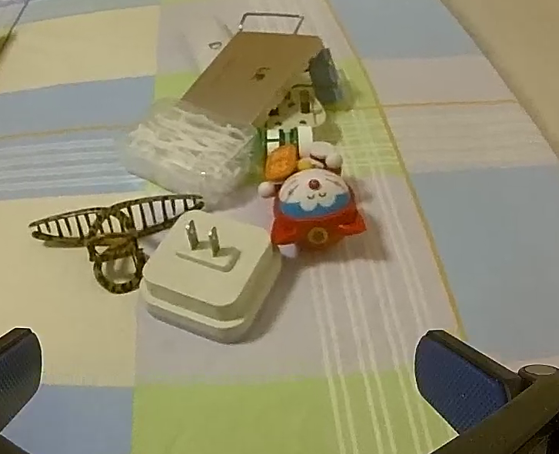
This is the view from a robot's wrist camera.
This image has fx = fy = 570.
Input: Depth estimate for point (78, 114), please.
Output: 44.0 centimetres.
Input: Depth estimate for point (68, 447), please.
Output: 25.4 centimetres.
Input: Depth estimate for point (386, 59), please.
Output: 47.4 centimetres.
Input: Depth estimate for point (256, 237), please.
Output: 30.6 centimetres.
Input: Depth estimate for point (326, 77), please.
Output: 41.3 centimetres.
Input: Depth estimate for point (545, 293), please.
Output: 30.6 centimetres.
